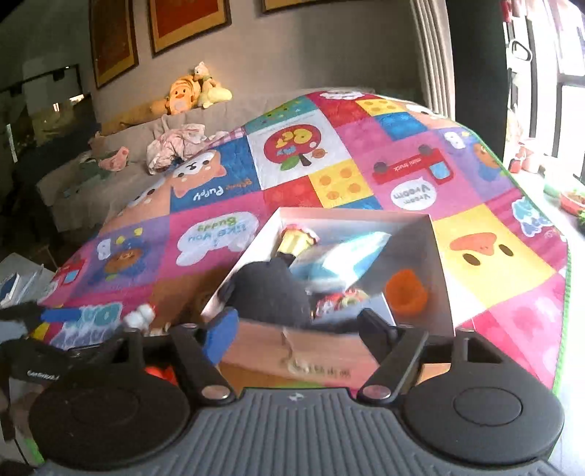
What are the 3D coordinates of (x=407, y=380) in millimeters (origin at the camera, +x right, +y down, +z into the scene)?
(29, 35, 60)

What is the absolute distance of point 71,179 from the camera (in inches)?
57.74

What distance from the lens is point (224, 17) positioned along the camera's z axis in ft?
3.855

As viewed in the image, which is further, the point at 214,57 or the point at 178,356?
the point at 214,57

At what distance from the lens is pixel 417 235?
12.36 inches

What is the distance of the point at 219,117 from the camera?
131.7 centimetres

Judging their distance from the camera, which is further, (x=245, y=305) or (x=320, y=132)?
(x=320, y=132)

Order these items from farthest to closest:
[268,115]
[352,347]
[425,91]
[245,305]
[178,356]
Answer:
[425,91]
[268,115]
[245,305]
[352,347]
[178,356]

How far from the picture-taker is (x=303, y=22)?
3.616 ft

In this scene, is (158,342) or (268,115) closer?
(158,342)

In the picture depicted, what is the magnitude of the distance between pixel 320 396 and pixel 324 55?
1539mm

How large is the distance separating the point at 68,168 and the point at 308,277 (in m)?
2.321

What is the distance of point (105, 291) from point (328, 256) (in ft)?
1.143

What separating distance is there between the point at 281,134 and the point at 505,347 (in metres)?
0.594

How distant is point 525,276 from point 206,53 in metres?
1.880

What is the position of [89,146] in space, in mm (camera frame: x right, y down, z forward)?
(-1778, -855, 1728)

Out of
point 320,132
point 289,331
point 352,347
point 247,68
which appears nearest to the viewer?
point 352,347

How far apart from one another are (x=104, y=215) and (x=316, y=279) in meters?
1.329

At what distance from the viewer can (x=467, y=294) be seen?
26.7cm

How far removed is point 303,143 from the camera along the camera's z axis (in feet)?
1.872

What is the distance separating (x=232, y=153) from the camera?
60.2 cm

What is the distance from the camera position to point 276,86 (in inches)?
53.00

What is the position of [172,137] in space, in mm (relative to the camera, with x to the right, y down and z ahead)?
(-629, -553, 1206)
